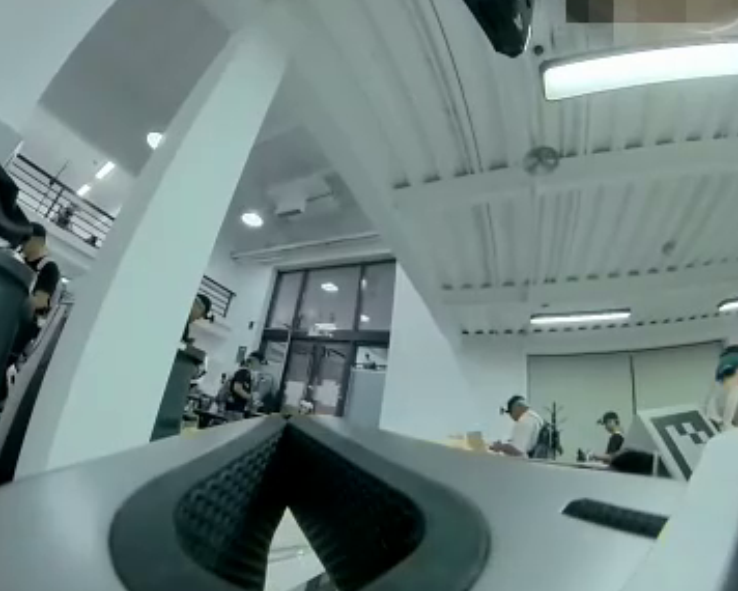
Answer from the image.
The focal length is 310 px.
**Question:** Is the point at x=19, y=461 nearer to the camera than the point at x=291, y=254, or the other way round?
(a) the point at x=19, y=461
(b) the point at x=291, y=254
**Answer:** (a) the point at x=19, y=461

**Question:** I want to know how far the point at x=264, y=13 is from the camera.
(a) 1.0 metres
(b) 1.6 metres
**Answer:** (a) 1.0 metres

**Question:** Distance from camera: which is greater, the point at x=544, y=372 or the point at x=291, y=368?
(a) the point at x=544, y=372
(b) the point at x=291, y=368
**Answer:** (b) the point at x=291, y=368

